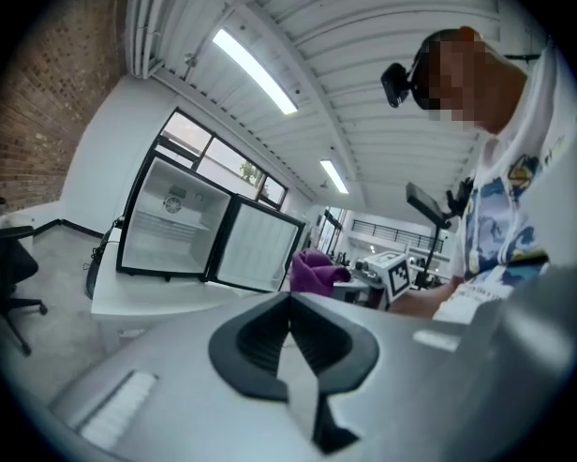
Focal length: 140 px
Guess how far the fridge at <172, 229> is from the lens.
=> 60.2 cm
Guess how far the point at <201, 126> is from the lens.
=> 203.0 cm
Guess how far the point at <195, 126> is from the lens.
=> 196.3 cm
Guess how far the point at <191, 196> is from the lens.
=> 62.1 cm
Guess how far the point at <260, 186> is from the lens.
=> 349.7 cm
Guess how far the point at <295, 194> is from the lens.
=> 414.1 cm
